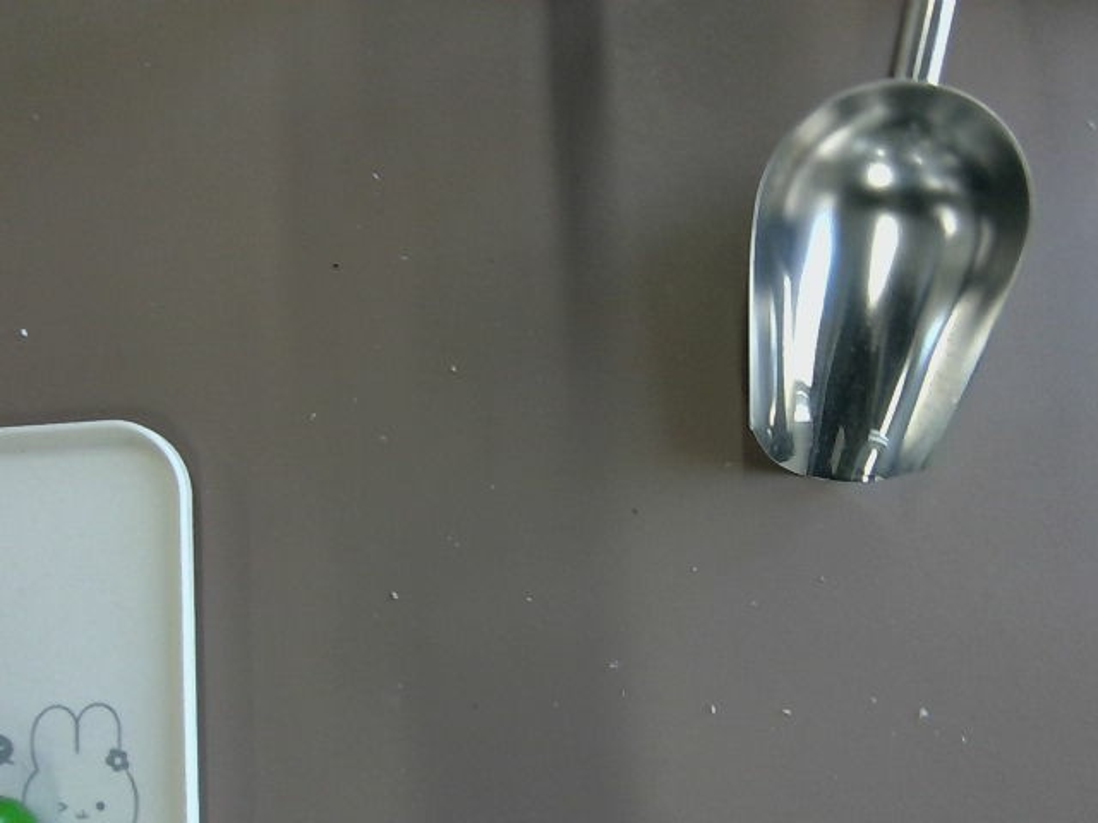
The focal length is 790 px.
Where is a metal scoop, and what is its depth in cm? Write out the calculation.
Pixel: (884, 328)
Endpoints: (754, 227), (1022, 252)
Apparent size = sqrt((1022 - 754)**2 + (252 - 227)**2) = 269 px
Actual size ~ 9.8 cm
Depth = focal length * actual size / apparent size = 790 * 9.8 / 269 = 28.8 cm
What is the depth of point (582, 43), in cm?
34.7
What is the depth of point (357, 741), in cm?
33.1
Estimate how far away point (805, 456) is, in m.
0.312
